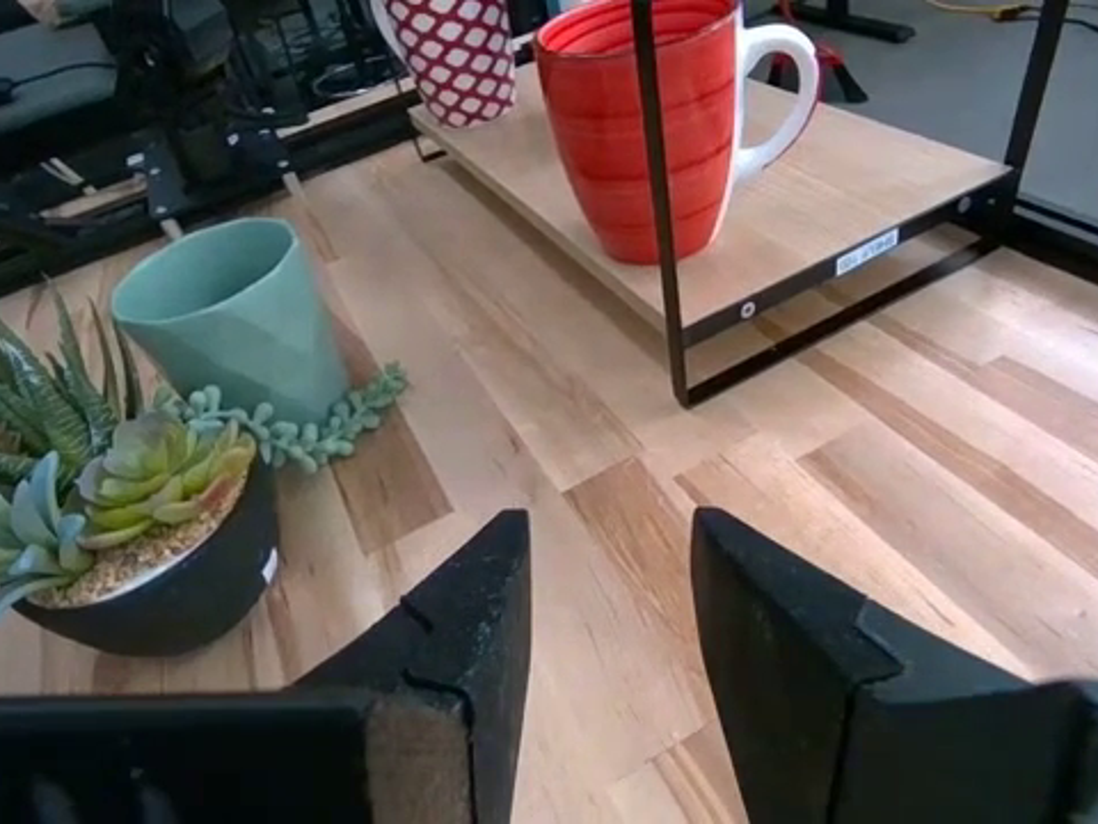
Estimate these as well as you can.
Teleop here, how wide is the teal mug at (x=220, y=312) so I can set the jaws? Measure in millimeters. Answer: 77mm
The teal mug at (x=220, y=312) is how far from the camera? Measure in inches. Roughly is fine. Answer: 12in
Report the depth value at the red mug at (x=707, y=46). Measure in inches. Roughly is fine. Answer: 11in
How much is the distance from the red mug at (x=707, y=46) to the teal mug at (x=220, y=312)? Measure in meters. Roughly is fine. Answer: 0.22m
